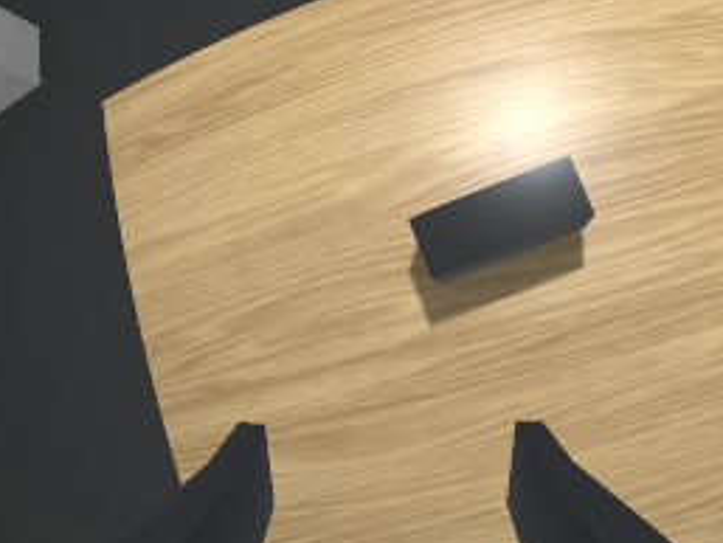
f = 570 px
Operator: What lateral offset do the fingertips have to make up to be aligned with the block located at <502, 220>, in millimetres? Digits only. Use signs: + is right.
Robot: +65
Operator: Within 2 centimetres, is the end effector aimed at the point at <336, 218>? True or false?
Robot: False
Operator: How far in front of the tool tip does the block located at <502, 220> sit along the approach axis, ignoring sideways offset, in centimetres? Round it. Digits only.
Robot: 22
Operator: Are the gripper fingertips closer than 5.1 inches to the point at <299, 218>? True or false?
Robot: False
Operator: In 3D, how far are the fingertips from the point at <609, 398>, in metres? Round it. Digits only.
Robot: 0.29
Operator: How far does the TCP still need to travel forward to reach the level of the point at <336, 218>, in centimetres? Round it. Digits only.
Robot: 30
